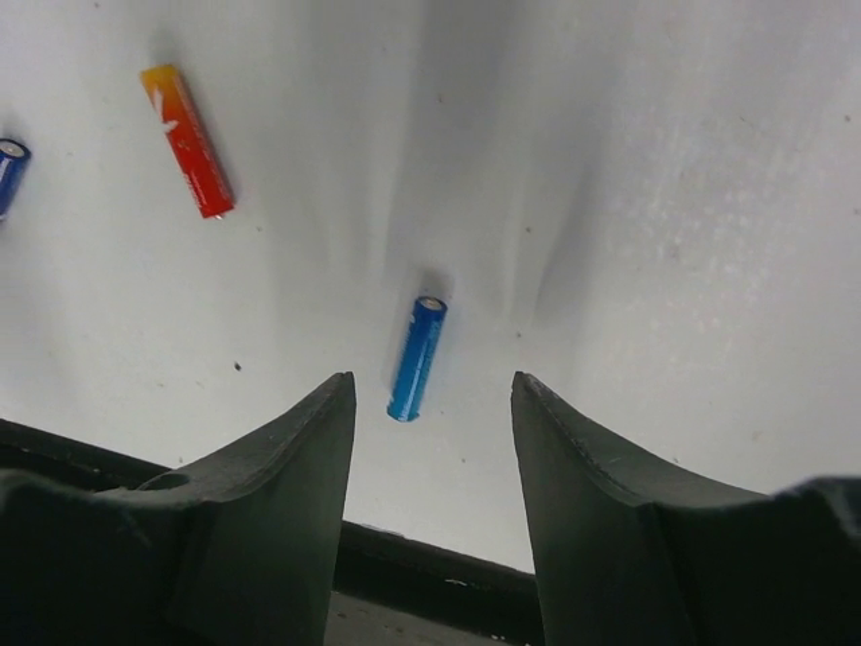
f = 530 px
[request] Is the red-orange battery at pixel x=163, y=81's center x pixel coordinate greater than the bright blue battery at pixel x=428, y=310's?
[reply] no
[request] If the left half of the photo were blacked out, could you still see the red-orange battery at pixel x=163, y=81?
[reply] no
